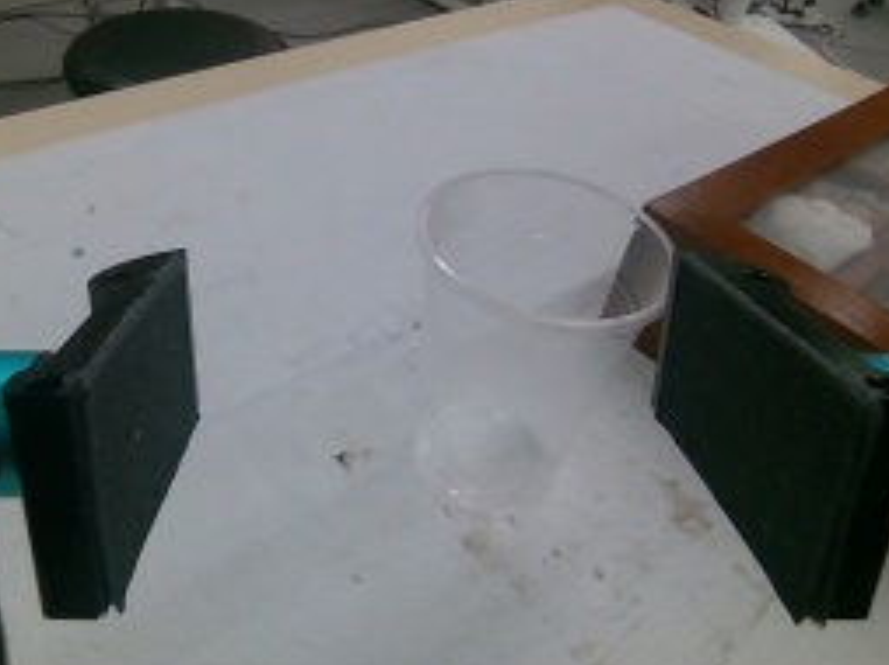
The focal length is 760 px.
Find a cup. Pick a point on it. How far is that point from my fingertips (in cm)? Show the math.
Where the fingertips would meet: pixel (425, 344), depth ≈ 11.4 cm
Cup: pixel (547, 253), depth ≈ 23.9 cm
Forward = object depth - fingertip depth = 23.9 - 11.4 = 12.5 cm
Right of the fingertips ≈ 4.9 cm
Down from the fingertips ≈ -2.0 cm
Distance = √(forward² + right² + down²) = √(12.5² + 4.9² + (-2.0)²) = 13.6 cm
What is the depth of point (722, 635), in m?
0.22
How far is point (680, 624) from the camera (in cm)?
22.3
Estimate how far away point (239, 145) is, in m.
0.41
